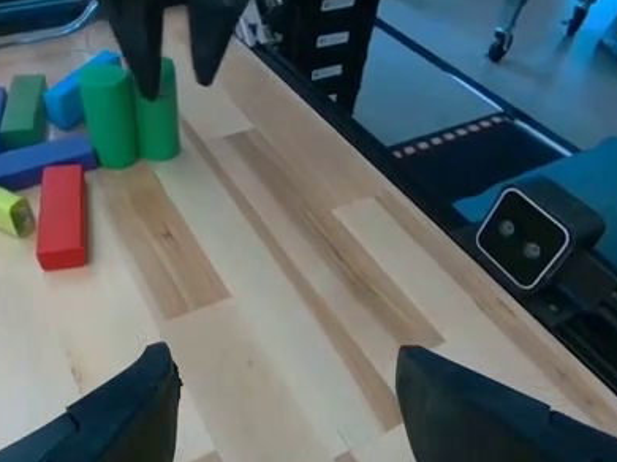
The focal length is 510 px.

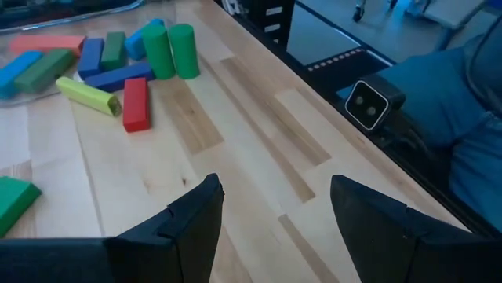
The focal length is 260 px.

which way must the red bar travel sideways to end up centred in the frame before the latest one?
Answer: Right
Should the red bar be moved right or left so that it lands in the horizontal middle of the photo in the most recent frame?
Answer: Right
